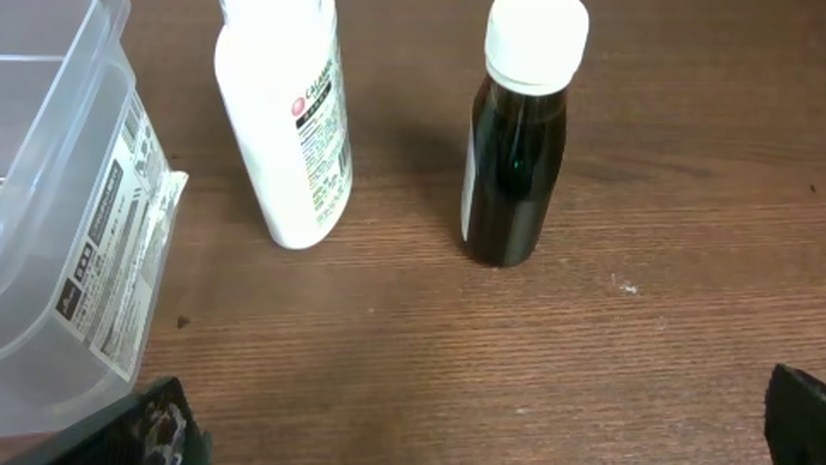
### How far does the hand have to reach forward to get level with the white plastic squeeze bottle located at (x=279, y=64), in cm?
9.9 centimeters

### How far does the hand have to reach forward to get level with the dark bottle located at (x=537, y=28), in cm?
9.8 centimeters

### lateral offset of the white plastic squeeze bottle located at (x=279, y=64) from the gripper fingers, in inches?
2.1 inches left

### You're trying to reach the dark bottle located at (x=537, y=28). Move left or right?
Right

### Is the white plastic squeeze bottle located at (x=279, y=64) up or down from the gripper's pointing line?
Up

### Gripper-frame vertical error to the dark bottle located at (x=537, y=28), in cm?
5.1 centimeters up

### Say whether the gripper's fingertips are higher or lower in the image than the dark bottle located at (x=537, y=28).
Lower

